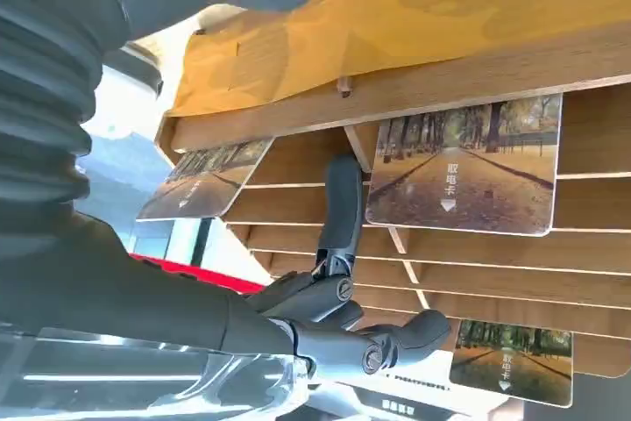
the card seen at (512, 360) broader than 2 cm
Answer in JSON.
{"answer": true}

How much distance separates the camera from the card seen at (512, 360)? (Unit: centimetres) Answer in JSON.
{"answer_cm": 17.2}

